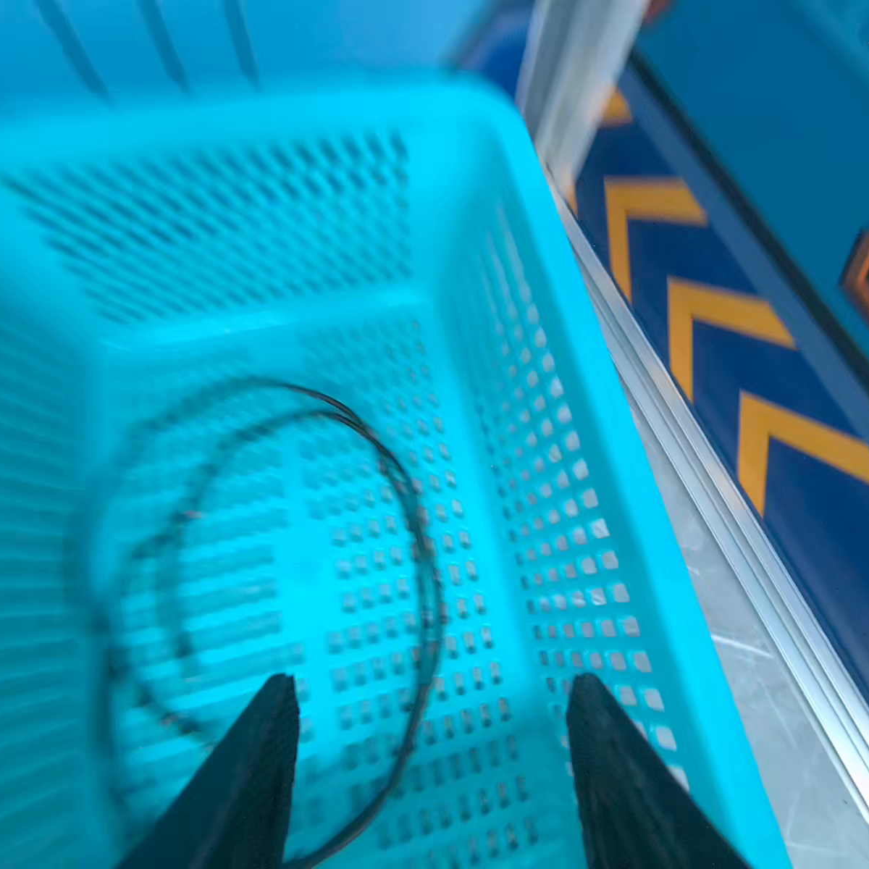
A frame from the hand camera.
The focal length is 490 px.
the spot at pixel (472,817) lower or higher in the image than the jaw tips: Lower
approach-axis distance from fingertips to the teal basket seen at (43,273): 17 centimeters
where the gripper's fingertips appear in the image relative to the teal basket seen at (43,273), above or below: Below
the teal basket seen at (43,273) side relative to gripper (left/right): Left
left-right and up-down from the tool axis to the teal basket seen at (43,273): Left 19 centimeters, then up 4 centimeters
